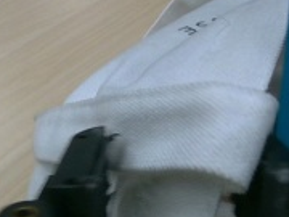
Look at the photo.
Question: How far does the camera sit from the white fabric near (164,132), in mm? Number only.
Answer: 94

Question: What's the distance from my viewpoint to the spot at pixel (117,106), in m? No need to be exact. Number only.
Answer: 0.11

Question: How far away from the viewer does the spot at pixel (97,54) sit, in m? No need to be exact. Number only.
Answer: 0.34

